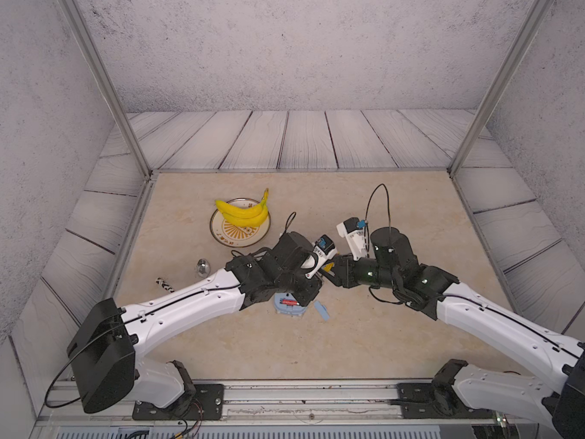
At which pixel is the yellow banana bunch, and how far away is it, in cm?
(249, 216), 104.1 cm
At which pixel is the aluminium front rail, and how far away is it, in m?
(377, 405), 0.750 m
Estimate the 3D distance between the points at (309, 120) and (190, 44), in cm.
43.5
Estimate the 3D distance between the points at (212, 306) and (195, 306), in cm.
2.7
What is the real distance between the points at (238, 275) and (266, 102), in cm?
67.1
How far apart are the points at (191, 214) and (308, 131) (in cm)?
49.8
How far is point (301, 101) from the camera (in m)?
1.06
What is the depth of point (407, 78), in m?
0.99
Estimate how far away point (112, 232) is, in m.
1.04
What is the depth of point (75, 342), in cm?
45.2
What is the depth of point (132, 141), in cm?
113.7
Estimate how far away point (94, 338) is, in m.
0.47
